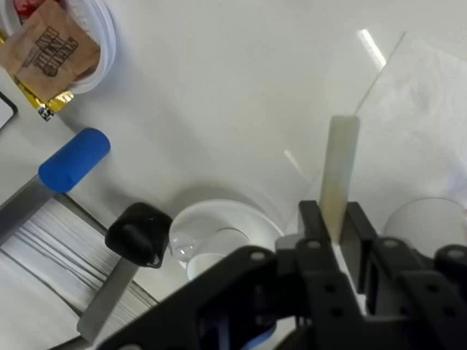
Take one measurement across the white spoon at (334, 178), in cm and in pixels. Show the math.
True span ≈ 1.1 cm
Endpoints: (322, 177), (350, 181)
Span in pixels = √((350 − 322)² + (181 − 177)²) = 28 px
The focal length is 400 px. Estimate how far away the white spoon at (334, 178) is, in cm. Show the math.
Depth = focal length × true span / span in pixels = 400 × 1.1 / 28 = 15.7 cm
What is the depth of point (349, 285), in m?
0.100
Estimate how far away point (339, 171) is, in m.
0.153
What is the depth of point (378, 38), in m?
0.273
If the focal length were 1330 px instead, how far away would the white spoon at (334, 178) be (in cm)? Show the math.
Depth = focal length × true span / span in pixels = 1330 × 1.1 / 28 = 52.3 cm
